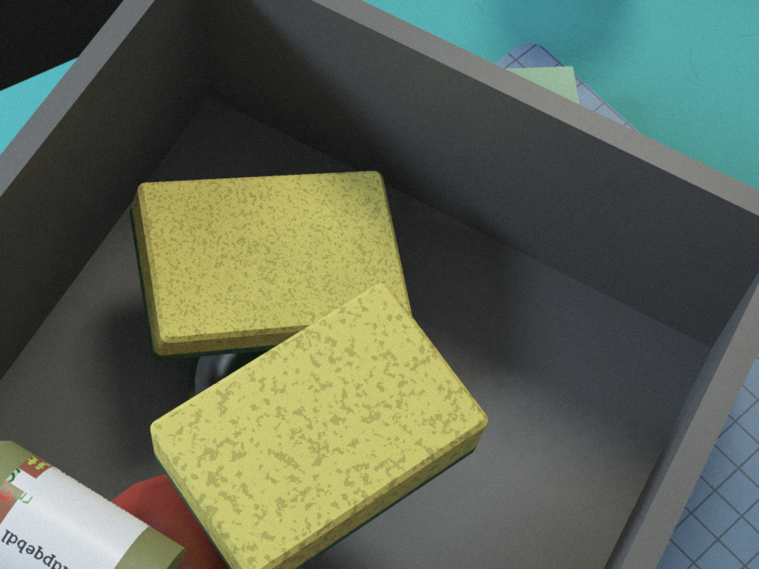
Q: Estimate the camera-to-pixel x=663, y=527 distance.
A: 54.7 centimeters
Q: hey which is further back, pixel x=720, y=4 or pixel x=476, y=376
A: Pixel x=720, y=4
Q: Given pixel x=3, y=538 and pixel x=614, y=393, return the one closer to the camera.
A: Pixel x=3, y=538
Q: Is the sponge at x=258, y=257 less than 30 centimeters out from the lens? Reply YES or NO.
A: NO
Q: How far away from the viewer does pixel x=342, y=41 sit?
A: 65.9 centimeters
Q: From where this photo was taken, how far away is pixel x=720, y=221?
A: 62.6 centimeters
